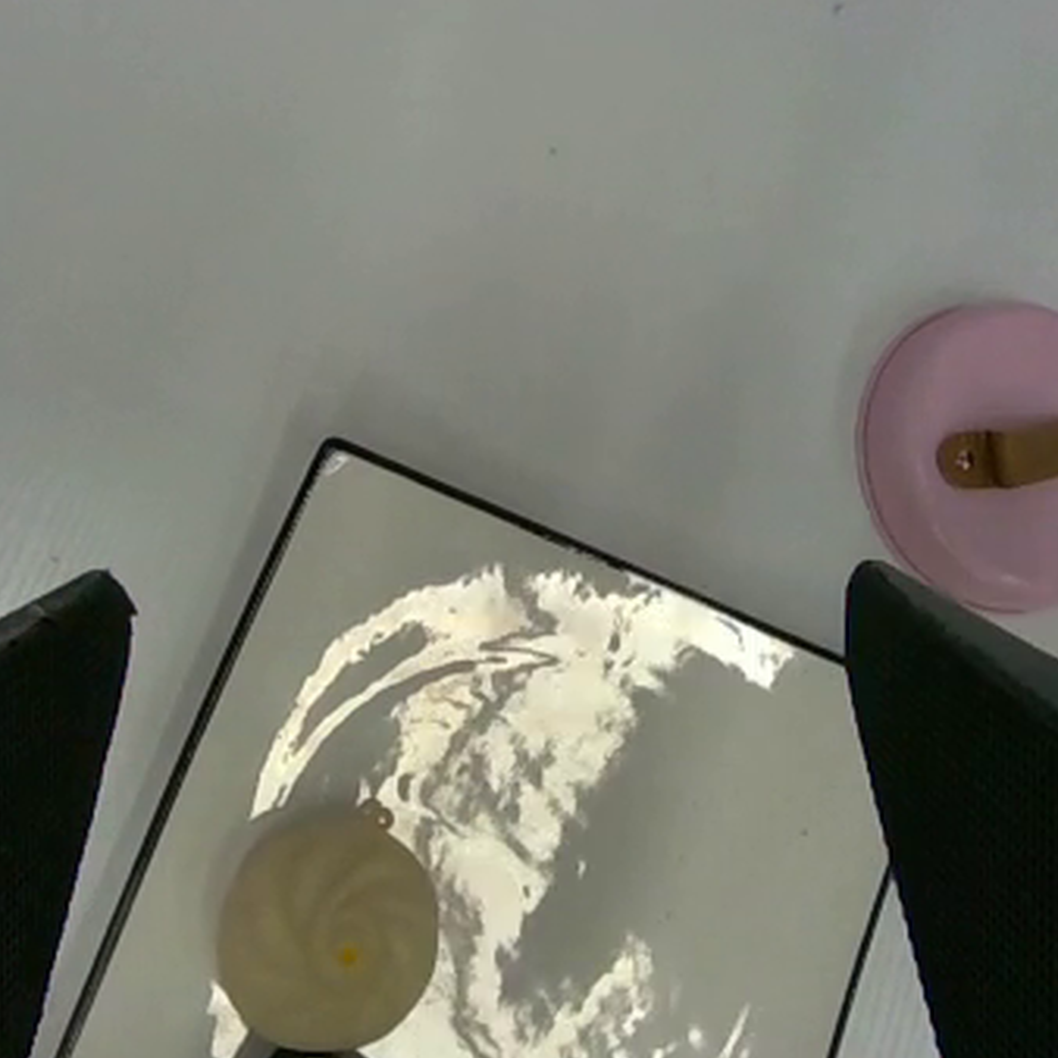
Could you estimate how far the beige ball is from the camera?
=> 0.311 metres
To pick up the beige ball, how wide is it across?
=> 0.056 metres
